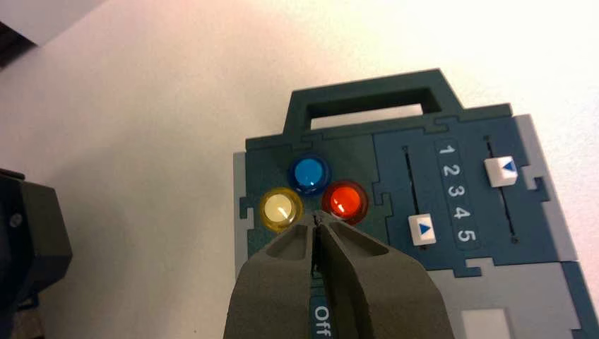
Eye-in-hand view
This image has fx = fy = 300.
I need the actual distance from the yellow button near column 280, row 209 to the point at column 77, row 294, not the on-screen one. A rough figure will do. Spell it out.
twenty-seven centimetres
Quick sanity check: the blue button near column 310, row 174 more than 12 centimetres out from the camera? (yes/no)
yes
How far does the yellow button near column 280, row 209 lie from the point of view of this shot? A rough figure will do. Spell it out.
twenty-one centimetres
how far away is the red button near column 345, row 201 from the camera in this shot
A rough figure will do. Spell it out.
twenty-one centimetres
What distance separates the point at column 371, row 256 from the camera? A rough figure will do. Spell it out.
nine centimetres
